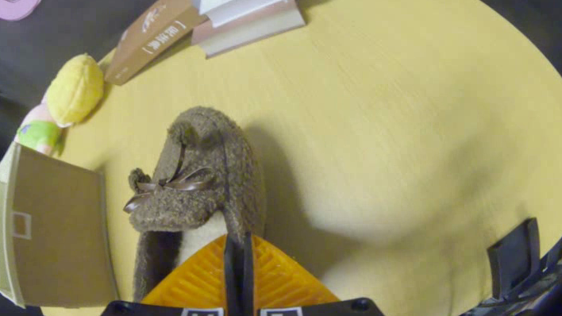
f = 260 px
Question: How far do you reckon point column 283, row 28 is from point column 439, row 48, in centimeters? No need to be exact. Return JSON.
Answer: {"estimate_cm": 20}

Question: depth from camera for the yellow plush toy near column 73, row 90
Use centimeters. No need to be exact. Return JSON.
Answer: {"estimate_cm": 39}

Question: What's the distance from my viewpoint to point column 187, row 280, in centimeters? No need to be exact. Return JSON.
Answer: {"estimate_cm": 10}

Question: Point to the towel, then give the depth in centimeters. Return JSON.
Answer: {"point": null, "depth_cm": null}

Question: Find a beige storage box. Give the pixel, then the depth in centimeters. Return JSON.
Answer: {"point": [53, 232], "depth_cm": 23}

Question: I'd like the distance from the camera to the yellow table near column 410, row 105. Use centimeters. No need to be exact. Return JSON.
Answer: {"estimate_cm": 24}

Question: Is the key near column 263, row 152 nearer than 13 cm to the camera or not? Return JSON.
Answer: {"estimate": null}

